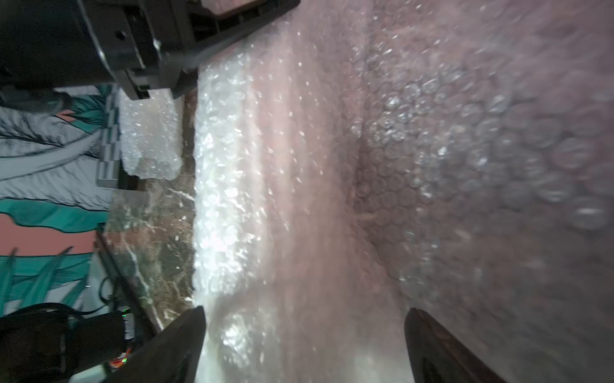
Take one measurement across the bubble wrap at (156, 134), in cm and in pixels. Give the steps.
True span ≈ 7.2 cm
Edges: (121, 134), (182, 134)
Apparent span = 182 - 121 = 61 px
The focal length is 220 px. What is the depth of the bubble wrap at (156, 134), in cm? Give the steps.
Depth = focal length * true span / apparent span = 220 * 7.2 / 61 = 26.0 cm
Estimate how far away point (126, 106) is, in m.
0.265
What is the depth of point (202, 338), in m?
0.090
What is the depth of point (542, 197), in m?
0.096
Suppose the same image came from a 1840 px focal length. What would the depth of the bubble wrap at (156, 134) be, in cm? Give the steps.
Depth = focal length * true span / apparent span = 1840 * 7.2 / 61 = 217.2 cm
